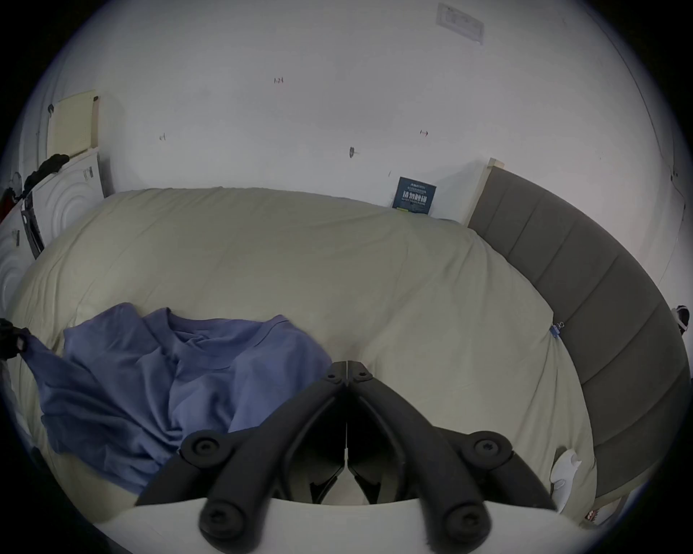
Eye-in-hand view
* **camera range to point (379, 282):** 38.2 centimetres
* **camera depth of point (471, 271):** 46.4 centimetres
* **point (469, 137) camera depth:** 64.4 centimetres
